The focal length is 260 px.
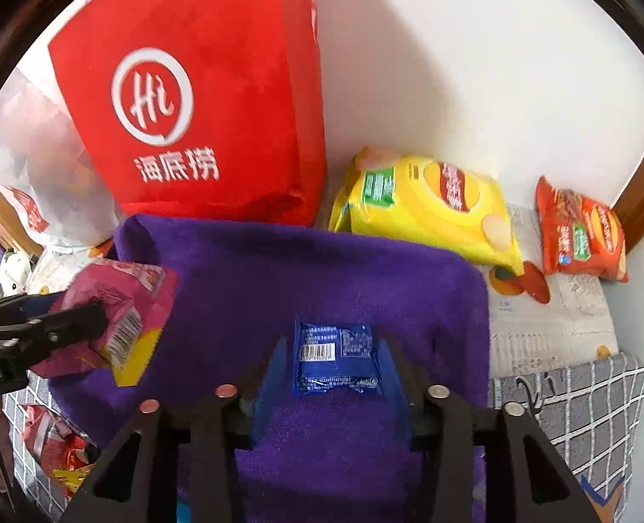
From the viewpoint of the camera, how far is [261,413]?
0.227ft

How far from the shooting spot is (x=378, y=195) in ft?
0.692

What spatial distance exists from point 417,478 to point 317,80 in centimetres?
30.6

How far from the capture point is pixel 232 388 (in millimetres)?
73

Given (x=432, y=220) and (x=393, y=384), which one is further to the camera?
(x=432, y=220)

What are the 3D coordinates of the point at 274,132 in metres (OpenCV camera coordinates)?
(-0.031, -0.082, 0.152)

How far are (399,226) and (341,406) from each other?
0.141 metres

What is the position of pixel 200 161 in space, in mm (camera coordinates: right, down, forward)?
(-94, -78, 177)

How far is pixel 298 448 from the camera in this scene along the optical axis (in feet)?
0.445

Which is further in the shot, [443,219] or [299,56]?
[443,219]

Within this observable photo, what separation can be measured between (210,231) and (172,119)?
10.4 cm

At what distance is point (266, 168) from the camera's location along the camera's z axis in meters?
0.176

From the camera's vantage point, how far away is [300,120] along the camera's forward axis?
0.514 feet

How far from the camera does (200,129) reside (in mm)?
155

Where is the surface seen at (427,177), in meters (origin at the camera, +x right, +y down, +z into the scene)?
(0.097, -0.079, 0.222)

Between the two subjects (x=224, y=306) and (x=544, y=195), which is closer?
(x=224, y=306)

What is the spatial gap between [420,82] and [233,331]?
27.6 cm

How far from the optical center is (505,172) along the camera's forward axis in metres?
0.249

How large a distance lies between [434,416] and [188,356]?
0.591 feet

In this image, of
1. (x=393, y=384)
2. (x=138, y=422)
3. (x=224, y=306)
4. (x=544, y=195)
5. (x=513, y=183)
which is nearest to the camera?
(x=138, y=422)

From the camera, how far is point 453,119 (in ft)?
0.716

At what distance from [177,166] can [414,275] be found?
0.208 m

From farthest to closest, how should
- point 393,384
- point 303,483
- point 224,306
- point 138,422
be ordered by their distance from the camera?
point 224,306
point 303,483
point 393,384
point 138,422
